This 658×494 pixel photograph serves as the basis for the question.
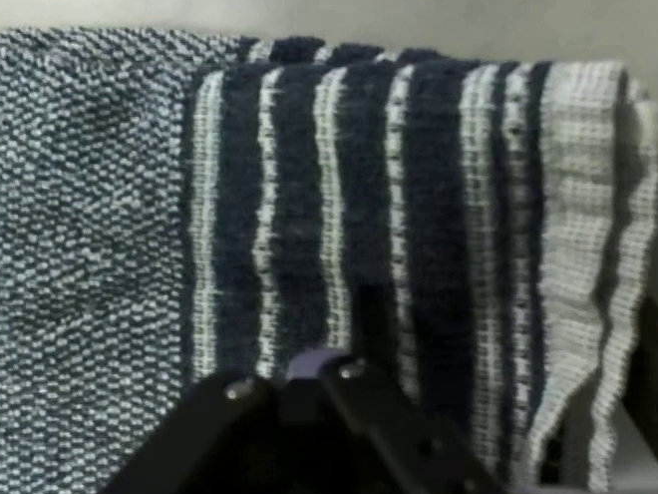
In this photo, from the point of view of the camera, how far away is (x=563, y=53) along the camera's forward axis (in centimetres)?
20.0

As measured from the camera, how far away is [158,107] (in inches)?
7.91

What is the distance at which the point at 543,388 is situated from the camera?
0.521 ft

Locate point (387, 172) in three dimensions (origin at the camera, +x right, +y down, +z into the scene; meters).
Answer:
(0.013, -0.017, 0.164)

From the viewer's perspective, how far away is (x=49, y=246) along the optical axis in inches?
8.02

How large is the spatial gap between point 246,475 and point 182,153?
0.351 feet

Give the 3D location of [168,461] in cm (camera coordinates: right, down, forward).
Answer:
(-2.2, 2.9, 10.1)

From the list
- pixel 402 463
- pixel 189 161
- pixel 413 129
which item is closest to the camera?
pixel 402 463

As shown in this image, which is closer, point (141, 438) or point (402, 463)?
point (402, 463)

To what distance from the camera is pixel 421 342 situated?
0.168 metres

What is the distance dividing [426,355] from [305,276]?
0.117 ft

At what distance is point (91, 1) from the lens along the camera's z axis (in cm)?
24.5

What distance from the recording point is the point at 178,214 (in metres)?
0.196

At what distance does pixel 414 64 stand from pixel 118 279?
97 millimetres

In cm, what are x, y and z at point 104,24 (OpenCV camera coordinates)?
(-7.3, -7.2, 24.2)

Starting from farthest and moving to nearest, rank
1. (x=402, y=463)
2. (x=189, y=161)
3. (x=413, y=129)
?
(x=189, y=161) → (x=413, y=129) → (x=402, y=463)

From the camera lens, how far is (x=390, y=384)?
0.121 meters

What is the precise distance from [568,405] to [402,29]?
0.118 m

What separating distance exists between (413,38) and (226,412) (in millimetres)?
138

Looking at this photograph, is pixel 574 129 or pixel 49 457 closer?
pixel 574 129

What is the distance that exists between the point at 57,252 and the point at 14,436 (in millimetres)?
51

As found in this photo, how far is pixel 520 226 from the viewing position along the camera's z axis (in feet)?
0.507

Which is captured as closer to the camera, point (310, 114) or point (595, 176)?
point (595, 176)
